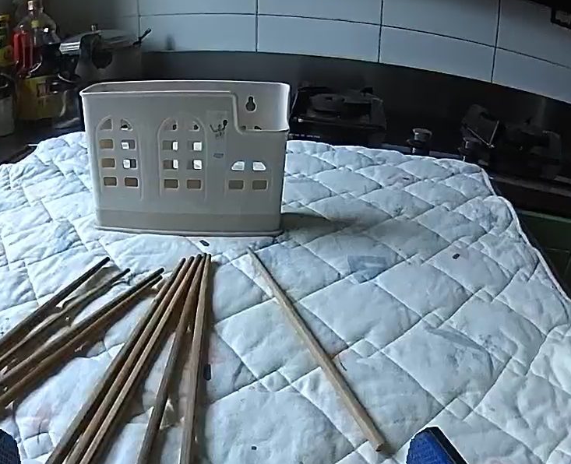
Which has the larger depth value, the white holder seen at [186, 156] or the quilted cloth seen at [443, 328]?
The white holder, by depth.
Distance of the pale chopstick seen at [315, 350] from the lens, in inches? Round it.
Approximately 12 in.
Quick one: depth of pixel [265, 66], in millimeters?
That's 1232 mm.
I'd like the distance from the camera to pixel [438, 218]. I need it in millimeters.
Pixel [438, 218] sits about 550 mm away.
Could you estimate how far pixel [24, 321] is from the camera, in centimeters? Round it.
31 cm, roughly.
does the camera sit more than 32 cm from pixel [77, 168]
yes
